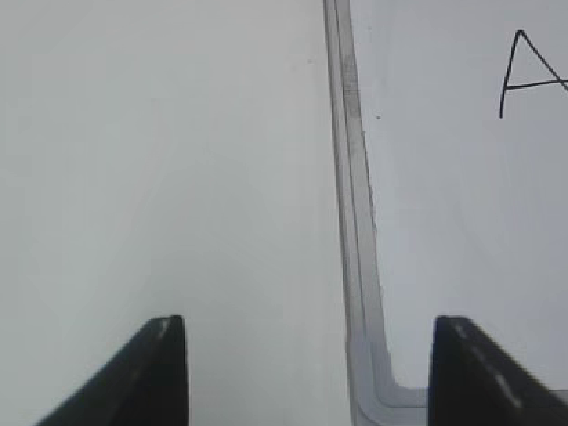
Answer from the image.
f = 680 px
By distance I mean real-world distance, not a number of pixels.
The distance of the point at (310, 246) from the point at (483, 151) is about 130 mm.
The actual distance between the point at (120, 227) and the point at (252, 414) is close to 139 mm.
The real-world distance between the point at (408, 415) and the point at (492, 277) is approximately 95 mm.
